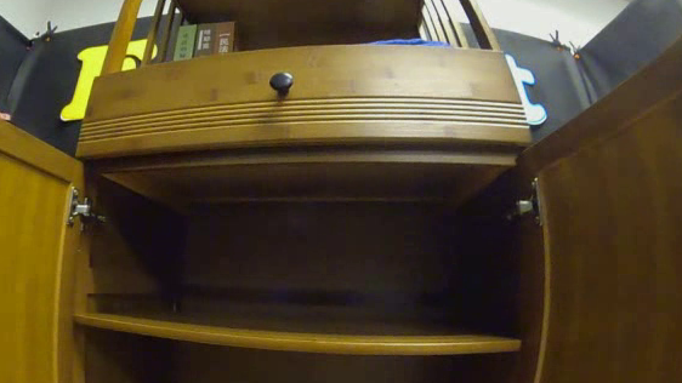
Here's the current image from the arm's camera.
- Estimate how far from the lens the brown shoe cabinet at pixel x=301, y=104 is.
- roughly 43.7 centimetres
- Is point x=166, y=165 more in the foreground than point x=185, y=176?
- yep
- Point x=319, y=232: how much farther than point x=132, y=148?
- roughly 37.0 centimetres
- Is point x=445, y=179 more in the foreground than point x=232, y=245?
- yep
